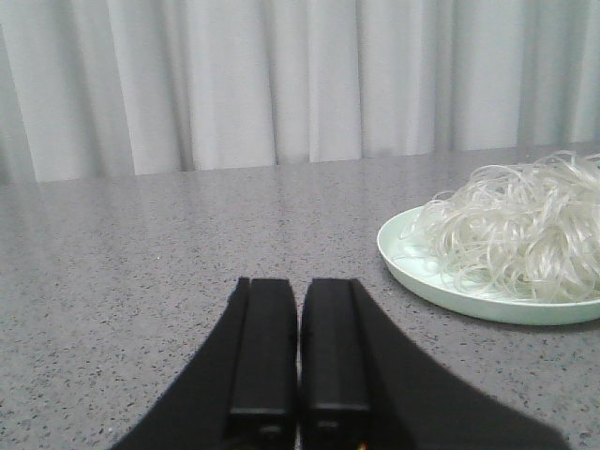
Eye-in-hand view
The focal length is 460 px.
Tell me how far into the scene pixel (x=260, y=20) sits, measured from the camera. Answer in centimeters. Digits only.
66.0
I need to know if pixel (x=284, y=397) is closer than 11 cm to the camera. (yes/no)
yes
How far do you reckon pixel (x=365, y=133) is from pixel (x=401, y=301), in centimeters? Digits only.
45.4
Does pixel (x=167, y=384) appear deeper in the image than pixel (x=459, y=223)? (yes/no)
no
